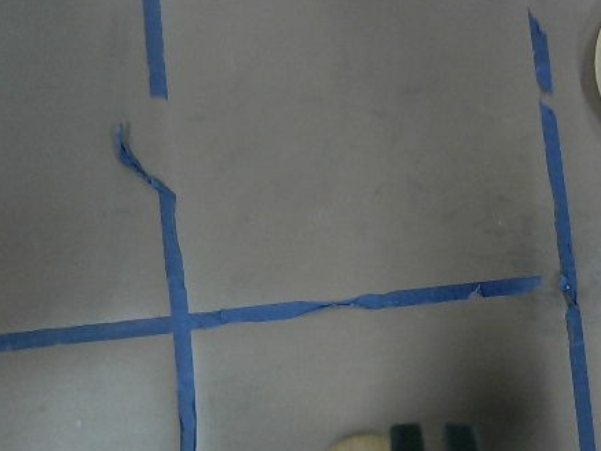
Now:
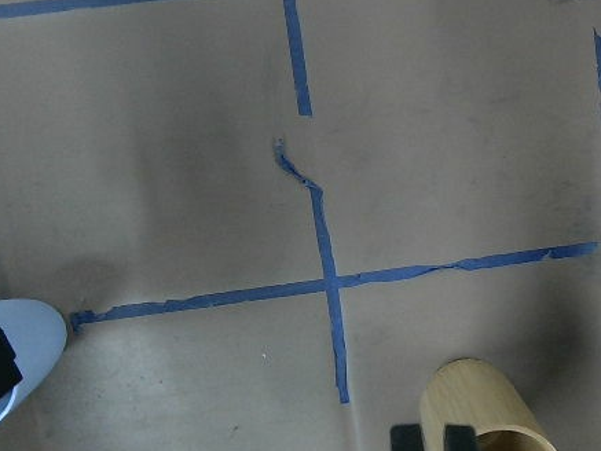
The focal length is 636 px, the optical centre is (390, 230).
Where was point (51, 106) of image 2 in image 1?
out of view
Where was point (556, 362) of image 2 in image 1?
[490, 441]
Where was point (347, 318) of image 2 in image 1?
[200, 372]
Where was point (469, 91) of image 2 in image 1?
[373, 76]
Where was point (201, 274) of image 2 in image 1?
out of view
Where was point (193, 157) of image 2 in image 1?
[2, 145]
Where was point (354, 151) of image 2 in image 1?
[220, 146]
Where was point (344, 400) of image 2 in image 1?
out of view
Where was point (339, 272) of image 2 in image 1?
[192, 308]
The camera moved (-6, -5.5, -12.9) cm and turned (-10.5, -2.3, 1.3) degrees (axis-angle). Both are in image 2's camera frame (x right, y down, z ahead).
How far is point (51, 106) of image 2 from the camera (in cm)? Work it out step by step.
In image 1: out of view, so can't triangulate
Depth by eye ≈ 48.1 cm
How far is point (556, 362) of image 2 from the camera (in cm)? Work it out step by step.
In image 1: (490, 441)
Lens distortion: small
Corrected for the turn = (490, 441) rotated by (10.5, 2.3, -1.3) degrees = (515, 316)
Parallax in y = 316 − 362 = -46 px
Pixels from centre = 316 − 230 = 86 px
Depth = (focal length × move down − pixels from centre × move ahead) / parallax = (636 × (-5.5) − 86 × (-12.9)) / (-46) = (-3498 − (-1109.4)) / (-46) = -2388.6 / (-46) = 51.9 cm
